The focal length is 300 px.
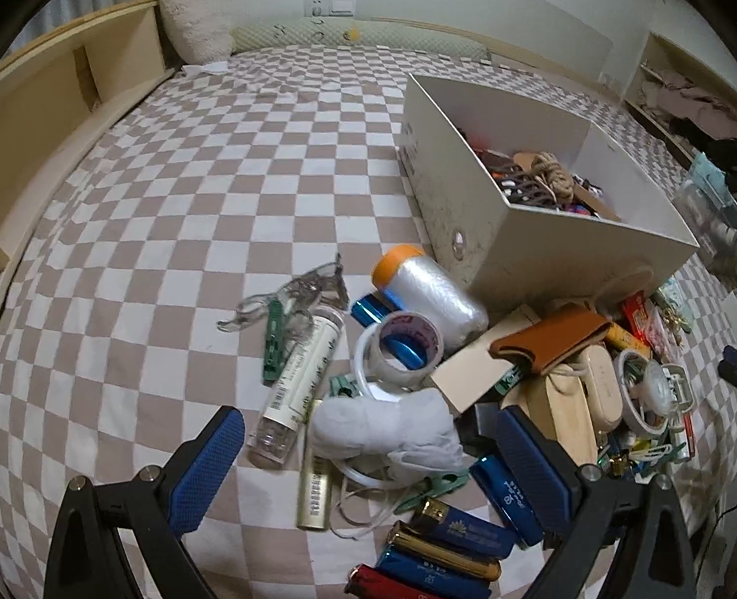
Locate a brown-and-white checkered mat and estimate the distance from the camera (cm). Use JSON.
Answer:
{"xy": [189, 192], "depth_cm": 28.9}

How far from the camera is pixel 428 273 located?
0.679ft

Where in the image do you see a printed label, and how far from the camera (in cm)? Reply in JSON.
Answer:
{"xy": [299, 373], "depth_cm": 17.3}

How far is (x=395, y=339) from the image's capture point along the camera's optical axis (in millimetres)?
214

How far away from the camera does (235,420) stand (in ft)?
0.326

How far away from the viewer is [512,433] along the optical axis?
91 mm

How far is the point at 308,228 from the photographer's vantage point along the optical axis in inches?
10.93

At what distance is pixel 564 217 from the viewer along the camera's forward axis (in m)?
0.149

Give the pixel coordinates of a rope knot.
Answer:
(557, 175)

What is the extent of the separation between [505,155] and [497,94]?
0.344ft

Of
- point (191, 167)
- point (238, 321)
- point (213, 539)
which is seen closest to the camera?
point (213, 539)

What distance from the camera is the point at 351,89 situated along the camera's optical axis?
48.0cm

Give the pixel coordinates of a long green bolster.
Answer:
(320,35)

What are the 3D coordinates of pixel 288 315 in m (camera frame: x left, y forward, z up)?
(0.054, 0.197, -0.010)

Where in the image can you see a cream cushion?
(193, 22)

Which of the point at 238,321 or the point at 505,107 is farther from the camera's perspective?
the point at 505,107

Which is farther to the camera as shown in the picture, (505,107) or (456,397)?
(505,107)

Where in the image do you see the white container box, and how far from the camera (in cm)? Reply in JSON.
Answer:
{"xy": [532, 242], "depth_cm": 16.7}

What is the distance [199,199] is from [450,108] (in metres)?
0.322

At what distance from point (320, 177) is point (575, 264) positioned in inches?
10.91

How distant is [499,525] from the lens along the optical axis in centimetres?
14.7

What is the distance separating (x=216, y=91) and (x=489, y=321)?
2.160 ft

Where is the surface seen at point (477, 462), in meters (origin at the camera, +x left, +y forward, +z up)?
(-0.073, 0.170, -0.107)
